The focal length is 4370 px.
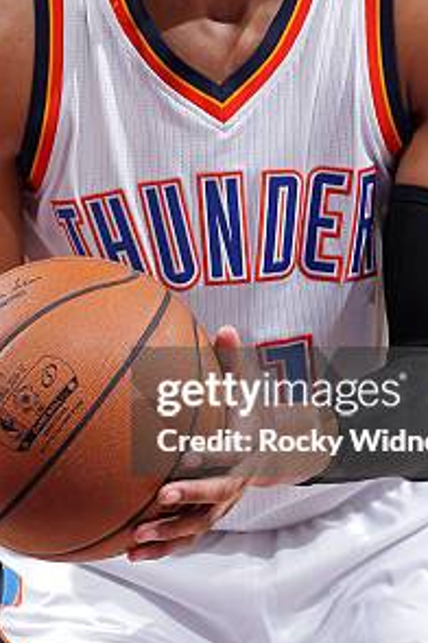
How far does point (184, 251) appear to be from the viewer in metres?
7.59

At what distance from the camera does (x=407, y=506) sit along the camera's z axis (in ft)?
25.1

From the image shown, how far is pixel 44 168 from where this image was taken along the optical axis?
7634 millimetres

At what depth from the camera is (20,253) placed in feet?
25.3

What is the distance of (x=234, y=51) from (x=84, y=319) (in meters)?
1.12

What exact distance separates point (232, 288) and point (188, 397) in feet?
3.30

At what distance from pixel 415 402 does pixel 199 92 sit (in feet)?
2.36

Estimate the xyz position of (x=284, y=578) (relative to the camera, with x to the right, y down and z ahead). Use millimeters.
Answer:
(123, 447, 7599)

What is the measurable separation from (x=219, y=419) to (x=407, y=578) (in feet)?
2.95

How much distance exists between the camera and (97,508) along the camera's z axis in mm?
6618

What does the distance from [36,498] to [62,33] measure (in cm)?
119

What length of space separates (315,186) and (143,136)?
0.31 meters

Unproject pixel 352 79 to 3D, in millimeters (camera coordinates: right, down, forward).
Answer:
(241, -422, 7587)

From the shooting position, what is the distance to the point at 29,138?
7577mm

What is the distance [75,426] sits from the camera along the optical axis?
6.59 metres

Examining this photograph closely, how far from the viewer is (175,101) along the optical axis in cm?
763

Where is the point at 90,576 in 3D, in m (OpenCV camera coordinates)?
(-0.22, 0.45, 7.65)

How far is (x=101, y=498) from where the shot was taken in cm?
661
